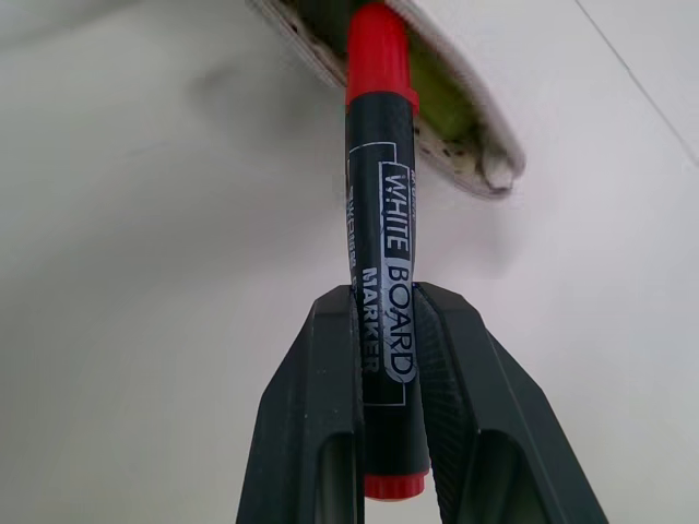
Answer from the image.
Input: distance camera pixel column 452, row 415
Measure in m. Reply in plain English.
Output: Pixel column 452, row 415 is at a depth of 0.064 m.
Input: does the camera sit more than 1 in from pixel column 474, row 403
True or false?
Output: True.
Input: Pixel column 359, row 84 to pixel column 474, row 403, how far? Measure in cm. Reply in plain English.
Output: In the real scene, pixel column 359, row 84 and pixel column 474, row 403 are separated by 8.0 cm, point to point.
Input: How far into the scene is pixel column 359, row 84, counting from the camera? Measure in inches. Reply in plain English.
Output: The camera sees pixel column 359, row 84 at a depth of 4.2 in.
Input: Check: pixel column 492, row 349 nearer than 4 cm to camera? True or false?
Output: False.
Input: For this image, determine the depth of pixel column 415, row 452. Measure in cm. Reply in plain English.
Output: From the viewpoint of this photo, pixel column 415, row 452 is 8.7 cm away.
